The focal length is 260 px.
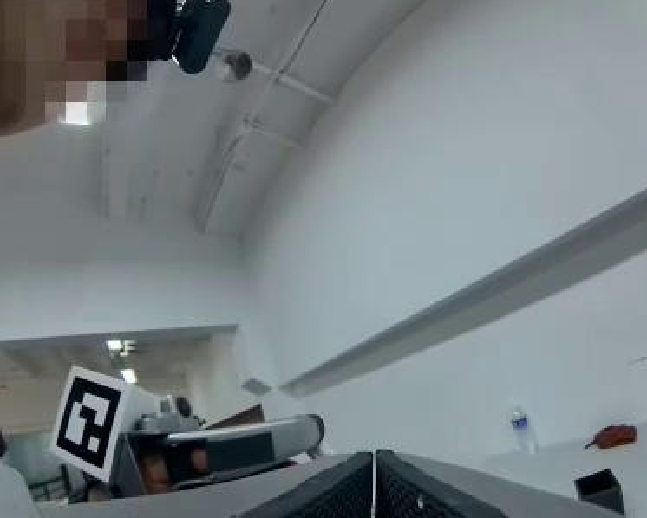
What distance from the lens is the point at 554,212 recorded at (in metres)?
0.624

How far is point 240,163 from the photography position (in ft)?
6.579

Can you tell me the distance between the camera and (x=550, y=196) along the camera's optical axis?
0.638 m

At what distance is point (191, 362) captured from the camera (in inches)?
179.50

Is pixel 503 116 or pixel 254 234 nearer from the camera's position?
pixel 503 116

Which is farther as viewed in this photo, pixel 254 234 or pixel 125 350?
pixel 125 350

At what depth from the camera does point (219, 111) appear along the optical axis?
182.9 cm

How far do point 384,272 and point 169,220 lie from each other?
2149mm

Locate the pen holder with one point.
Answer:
(599, 491)

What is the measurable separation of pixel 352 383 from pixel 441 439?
604mm

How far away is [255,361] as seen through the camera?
1.911 metres

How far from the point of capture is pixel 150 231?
7.271 ft

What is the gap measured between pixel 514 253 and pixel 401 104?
35.39 inches

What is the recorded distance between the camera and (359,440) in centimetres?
127.6

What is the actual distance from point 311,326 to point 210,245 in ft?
4.702

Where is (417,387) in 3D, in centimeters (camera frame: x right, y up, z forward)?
(42.7, -58.2, 105.0)

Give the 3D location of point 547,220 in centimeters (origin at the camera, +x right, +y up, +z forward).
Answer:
(66.1, 15.3, 63.9)

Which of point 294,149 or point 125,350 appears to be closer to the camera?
point 294,149
